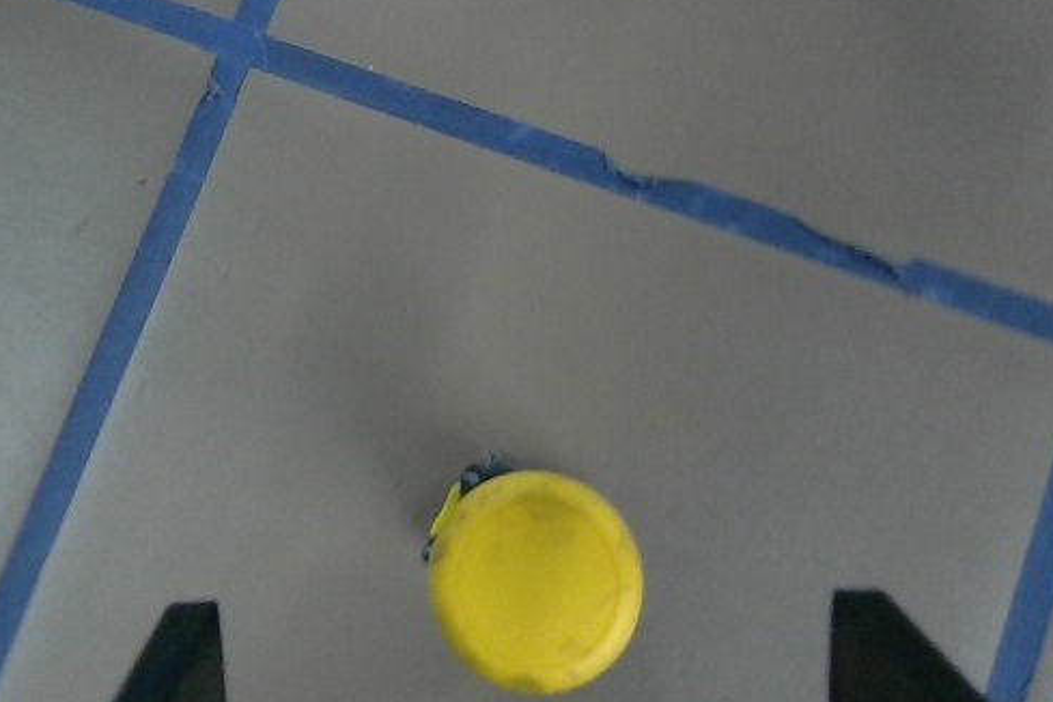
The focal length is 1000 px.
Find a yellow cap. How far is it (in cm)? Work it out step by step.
Position in the image: (535, 556)
Edges: (537, 472), (537, 692)
Size in pixels = 692 - 472 = 220 px
Physical size ≈ 4.5 cm
Distance = focal length * physical size / size in pixels = 1000 * 4.5 / 220 = 20.5 cm
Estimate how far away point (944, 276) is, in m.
0.253
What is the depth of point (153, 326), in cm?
26.4
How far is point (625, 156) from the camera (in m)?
0.263
